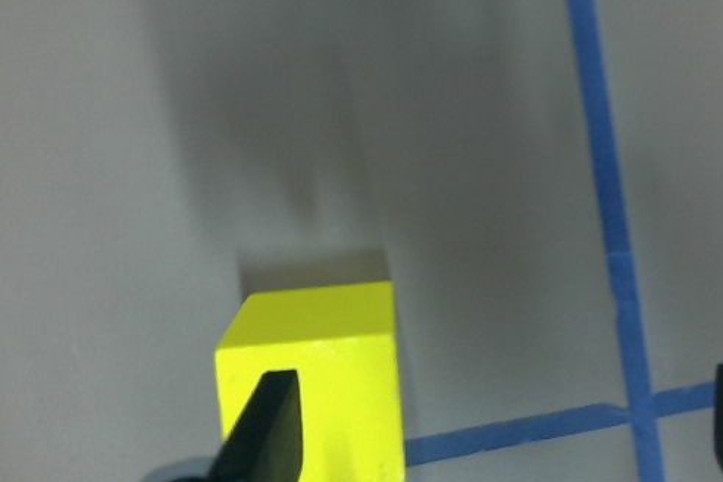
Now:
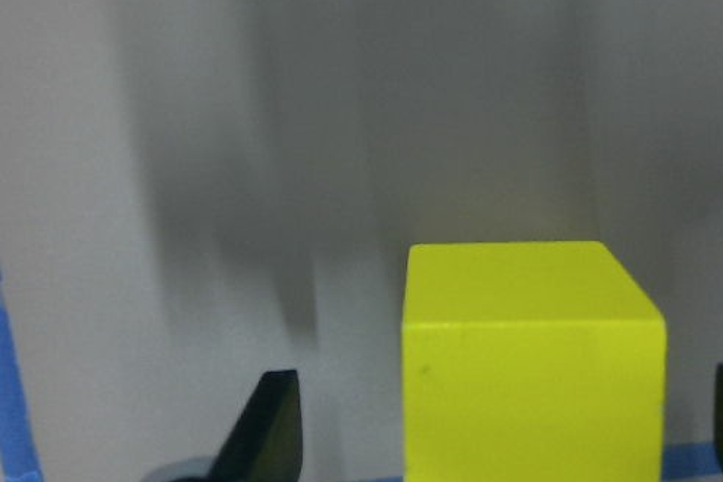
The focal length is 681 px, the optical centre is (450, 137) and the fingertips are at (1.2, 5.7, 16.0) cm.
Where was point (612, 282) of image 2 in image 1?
[374, 311]
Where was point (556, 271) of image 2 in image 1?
[342, 305]
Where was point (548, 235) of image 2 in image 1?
[353, 279]
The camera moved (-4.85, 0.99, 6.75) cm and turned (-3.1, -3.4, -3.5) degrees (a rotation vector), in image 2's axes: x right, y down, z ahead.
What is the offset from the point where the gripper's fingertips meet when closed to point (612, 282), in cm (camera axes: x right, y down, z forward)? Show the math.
Same point in image 1: (374, 311)
Lens distortion: small
Without the rotation = (374, 311) rotated by (3.1, 3.4, 3.5) degrees = (406, 268)
Shift in x = 406 - 612 = -206 px
Pixels from centre = 406 - 450 = -44 px
Depth = (focal length * move right - pixels from centre * move ahead) / shift = (681 * (-4.85) - (-44) * 6.75) / (-206) = (-3302.85 - (-297)) / (-206) = -3005.85 / (-206) = 14.6 cm
Right of the camera = (x - centre x) * depth / focal length = (612 - 450) * 14.6 / 681 = 3.5 cm
Down from the camera = (y - centre y) * depth / focal length = (282 - 137) * 14.6 / 681 = 3.1 cm
Offset = (right, down, depth) - fingertips = (3.5, 3.1, 14.6) - (1.2, 5.7, 16.0) = (2.3, -2.6, -1.4) cm
Would the fingertips close on that exact spot? no
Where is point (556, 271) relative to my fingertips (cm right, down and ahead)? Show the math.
Same point in image 1: (342, 305)
Lens distortion: small
Without the rotation = (342, 305) rotated by (3.1, 3.4, 3.5) degrees = (375, 260)
Shift in x = 375 - 556 = -181 px
Pixels from centre = 375 - 450 = -75 px
Depth = (focal length * move right - pixels from centre * move ahead) / shift = (681 * (-4.85) - (-75) * 6.75) / (-181) = (-3302.85 - (-506.25)) / (-181) = -2796.6 / (-181) = 15.5 cm
Right of the camera = (x - centre x) * depth / focal length = (556 - 450) * 15.5 / 681 = 2.4 cm
Down from the camera = (y - centre y) * depth / focal length = (271 - 137) * 15.5 / 681 = 3.0 cm
Offset = (right, down, depth) - fingertips = (2.4, 3.0, 15.5) - (1.2, 5.7, 16.0) = (1.2, -2.7, -0.5) cm
Would the fingertips close on that exact spot? no
